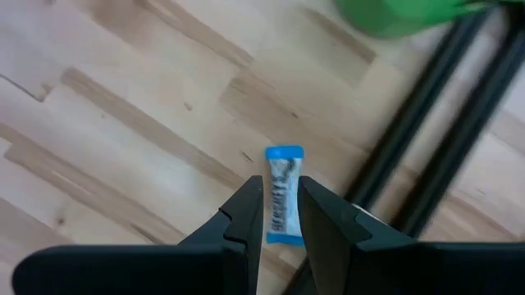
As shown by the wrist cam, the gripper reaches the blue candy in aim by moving down.
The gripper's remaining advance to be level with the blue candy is 4.4 inches.
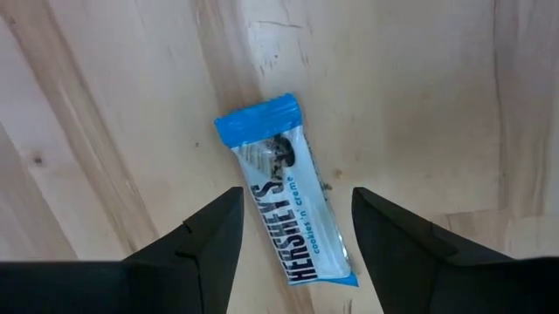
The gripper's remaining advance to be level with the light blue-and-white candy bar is 0.3 inches.
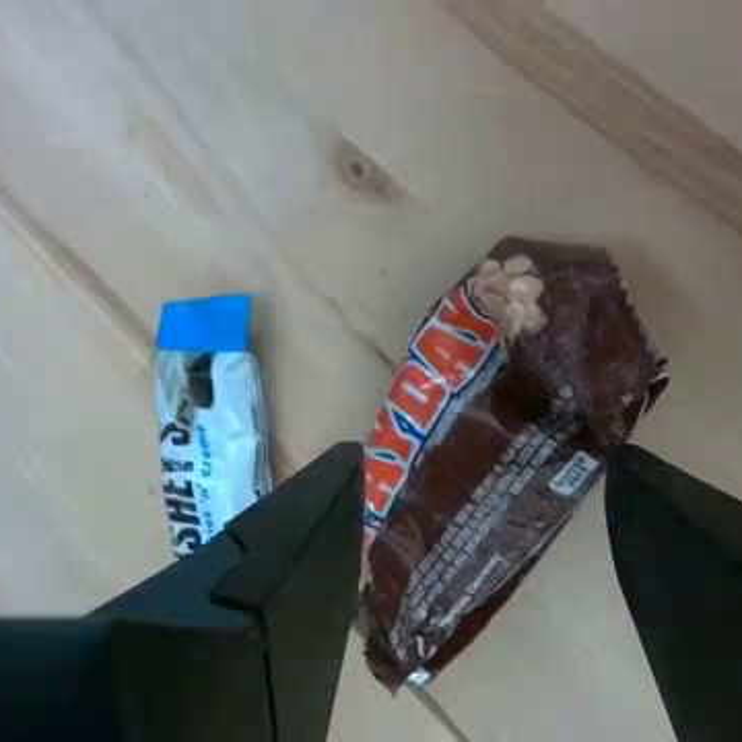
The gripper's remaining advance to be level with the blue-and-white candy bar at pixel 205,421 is 1.8 inches.
